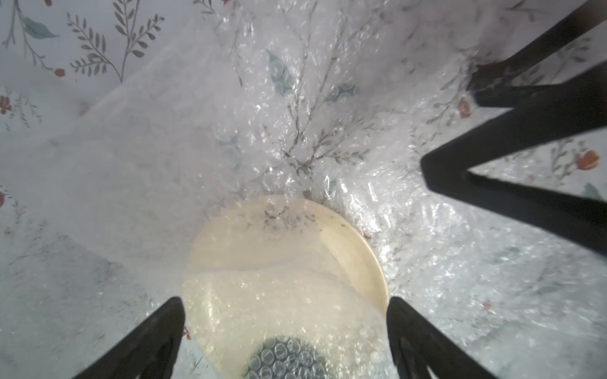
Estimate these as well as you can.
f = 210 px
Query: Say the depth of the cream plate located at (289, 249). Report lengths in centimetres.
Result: 16.4
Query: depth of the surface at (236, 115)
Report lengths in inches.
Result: 6.1
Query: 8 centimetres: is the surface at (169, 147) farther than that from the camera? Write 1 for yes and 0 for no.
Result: 1
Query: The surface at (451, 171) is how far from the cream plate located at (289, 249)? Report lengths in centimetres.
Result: 11.6
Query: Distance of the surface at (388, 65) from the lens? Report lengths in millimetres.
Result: 136
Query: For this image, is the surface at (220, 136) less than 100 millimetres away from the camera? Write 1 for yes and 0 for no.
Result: 0
